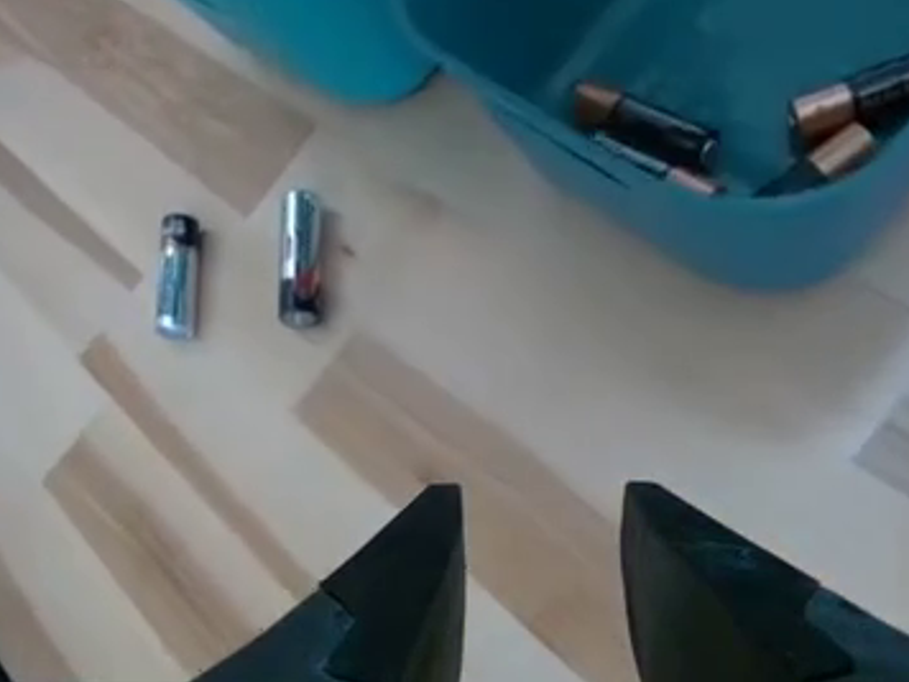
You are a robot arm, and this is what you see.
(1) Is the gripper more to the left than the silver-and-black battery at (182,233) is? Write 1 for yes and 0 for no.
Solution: 0
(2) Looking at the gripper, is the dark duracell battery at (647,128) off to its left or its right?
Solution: Right
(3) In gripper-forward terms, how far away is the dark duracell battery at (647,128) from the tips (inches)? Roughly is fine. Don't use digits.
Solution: Seven inches
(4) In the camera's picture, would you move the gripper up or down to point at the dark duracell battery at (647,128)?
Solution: Up
